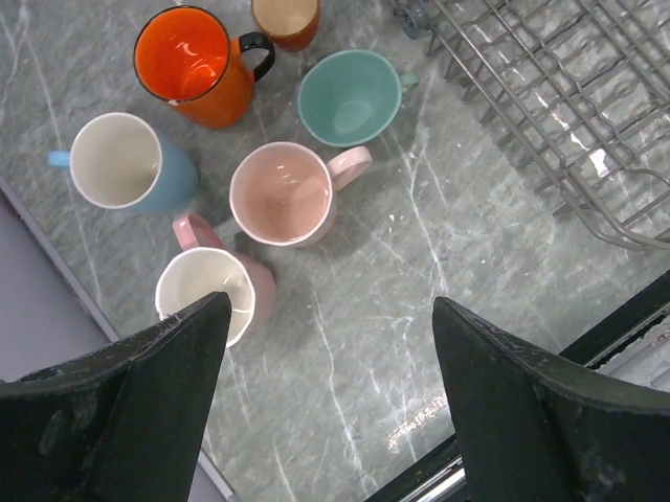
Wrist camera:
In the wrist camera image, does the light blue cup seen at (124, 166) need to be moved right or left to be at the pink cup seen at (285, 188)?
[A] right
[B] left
A

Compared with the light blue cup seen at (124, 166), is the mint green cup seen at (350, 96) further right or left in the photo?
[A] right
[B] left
A

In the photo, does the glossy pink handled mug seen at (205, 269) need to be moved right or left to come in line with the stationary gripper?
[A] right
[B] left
A

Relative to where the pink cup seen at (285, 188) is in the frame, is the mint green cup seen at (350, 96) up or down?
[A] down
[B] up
B

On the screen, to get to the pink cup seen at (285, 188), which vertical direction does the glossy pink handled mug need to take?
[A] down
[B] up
B

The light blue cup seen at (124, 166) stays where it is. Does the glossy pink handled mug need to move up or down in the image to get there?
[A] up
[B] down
A

